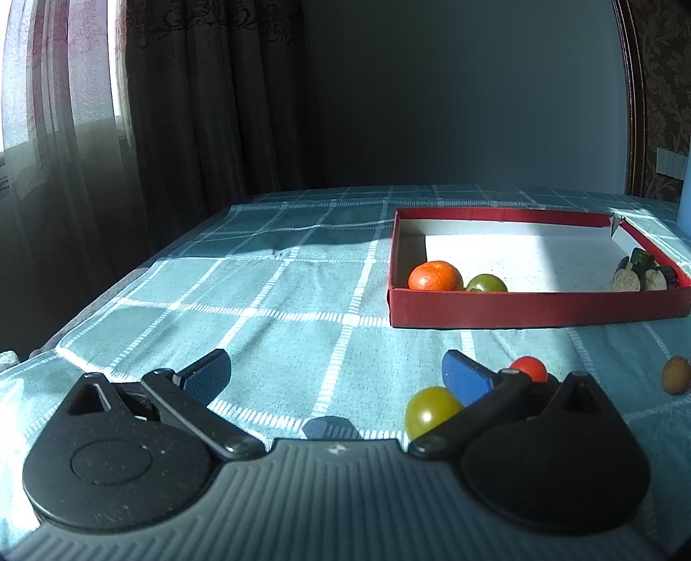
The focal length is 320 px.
[INFO] the green tomato at [485, 283] camera distance: 22.0 cm.
[INFO] the yellow-green tomato at [427, 409]/the red box at [536, 309] farther from lens: The red box.
[INFO] distance the green tomato at [485, 283] to the red box at [536, 309]: 4.4 cm.
[INFO] farther from viewpoint the spot at pixel [582, 342] vs the spot at pixel [161, 206]: The spot at pixel [161, 206].
[INFO] which farther the spot at pixel [339, 239] or the spot at pixel [507, 480]: The spot at pixel [339, 239].
